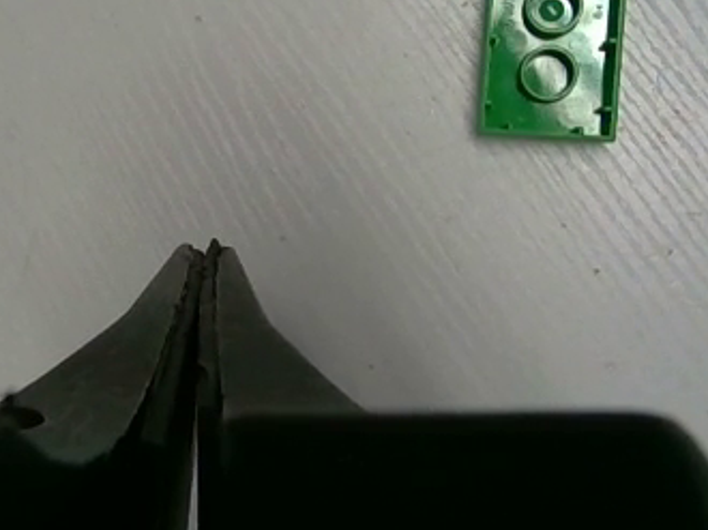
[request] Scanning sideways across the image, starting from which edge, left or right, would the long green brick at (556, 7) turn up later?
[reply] left
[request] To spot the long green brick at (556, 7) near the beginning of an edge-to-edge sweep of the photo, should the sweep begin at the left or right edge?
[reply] right
